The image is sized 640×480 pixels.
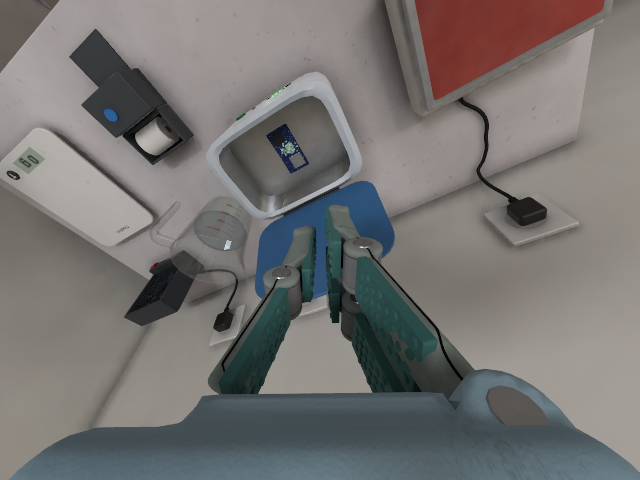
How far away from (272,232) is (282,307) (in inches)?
11.57

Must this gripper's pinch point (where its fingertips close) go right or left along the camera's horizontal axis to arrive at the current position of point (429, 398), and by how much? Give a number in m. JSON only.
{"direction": "right", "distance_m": 0.018}

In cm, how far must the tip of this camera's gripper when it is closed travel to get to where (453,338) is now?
28.4

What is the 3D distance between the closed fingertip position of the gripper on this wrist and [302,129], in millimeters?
280

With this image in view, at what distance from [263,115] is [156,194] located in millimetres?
343

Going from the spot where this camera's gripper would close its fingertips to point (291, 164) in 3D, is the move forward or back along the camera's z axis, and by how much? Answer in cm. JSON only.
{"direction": "forward", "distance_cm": 25.2}

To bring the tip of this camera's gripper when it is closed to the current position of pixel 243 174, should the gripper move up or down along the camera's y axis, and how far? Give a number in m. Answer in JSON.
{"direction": "up", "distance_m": 0.114}

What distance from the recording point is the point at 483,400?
0.038 meters

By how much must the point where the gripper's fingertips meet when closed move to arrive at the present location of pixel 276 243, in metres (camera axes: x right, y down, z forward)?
(-0.066, -0.002, 0.218)

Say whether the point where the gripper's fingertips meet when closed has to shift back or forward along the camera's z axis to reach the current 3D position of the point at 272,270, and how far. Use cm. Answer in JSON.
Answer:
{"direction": "back", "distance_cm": 3.4}

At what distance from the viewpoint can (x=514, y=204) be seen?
1.205 feet

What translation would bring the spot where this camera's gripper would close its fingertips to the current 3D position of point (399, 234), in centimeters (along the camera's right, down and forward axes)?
(16.6, -1.9, 36.0)

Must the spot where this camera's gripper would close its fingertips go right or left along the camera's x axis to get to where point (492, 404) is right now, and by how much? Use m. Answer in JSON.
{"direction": "right", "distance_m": 0.026}

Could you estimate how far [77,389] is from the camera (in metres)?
0.551

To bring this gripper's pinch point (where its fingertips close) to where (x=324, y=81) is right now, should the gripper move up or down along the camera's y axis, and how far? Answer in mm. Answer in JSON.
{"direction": "up", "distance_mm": 201}

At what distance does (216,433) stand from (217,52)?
45.2cm

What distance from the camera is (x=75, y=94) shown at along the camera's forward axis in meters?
0.371

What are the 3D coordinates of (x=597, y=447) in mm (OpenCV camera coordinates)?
(36, 27, 30)

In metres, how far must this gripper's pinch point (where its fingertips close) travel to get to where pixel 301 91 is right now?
0.227

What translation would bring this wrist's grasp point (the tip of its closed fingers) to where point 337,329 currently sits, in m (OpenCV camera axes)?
(0.030, 0.149, 0.277)
